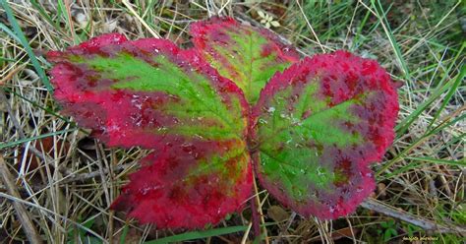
depth gap the red leaflet @ (242, 52) vs the surface at (124, 104) (inches):
1.3
point-to-point distance the surface at (124, 104)–the red leaflet @ (242, 52) (inches):
1.9
closest to lens, the surface at (44, 168) or the surface at (87, 90):
surface at (87, 90)
